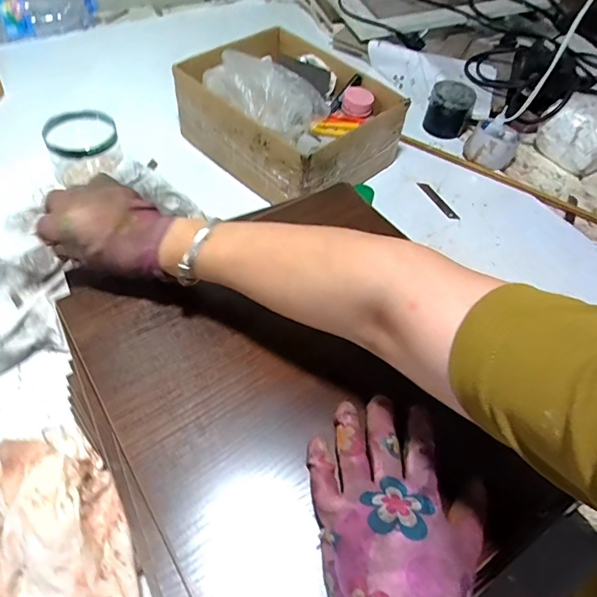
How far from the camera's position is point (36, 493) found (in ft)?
1.300

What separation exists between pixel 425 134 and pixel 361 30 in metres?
0.351

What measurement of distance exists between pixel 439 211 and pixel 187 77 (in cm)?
48.2

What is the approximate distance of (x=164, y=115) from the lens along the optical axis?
42.83 inches

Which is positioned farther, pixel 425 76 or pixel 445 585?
pixel 425 76

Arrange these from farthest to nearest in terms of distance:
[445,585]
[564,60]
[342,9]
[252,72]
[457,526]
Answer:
[342,9] → [564,60] → [252,72] → [457,526] → [445,585]

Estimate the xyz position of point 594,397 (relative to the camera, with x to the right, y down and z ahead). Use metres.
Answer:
(0.127, 0.042, 0.194)

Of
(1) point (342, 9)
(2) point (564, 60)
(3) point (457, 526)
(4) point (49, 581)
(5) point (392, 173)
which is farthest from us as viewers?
(1) point (342, 9)

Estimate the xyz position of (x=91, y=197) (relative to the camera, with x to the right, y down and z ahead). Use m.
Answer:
(-0.182, -0.089, 0.400)

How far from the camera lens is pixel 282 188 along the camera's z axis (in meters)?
0.710

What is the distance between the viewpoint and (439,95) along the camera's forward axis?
90.2cm

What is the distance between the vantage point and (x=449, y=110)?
89.3 centimetres

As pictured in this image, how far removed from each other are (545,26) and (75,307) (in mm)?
1289

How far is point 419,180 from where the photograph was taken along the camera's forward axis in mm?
836

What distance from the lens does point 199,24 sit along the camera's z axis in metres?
1.173

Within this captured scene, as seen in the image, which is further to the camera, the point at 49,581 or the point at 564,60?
the point at 564,60

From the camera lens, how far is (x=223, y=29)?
1.170 m

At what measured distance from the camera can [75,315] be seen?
0.418 meters

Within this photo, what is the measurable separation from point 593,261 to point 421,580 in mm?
624

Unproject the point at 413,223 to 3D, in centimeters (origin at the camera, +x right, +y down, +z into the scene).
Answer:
(19.3, -12.5, 75.9)

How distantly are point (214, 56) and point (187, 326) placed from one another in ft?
1.776

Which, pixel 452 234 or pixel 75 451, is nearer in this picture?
pixel 75 451

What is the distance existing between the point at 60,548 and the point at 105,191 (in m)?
0.307
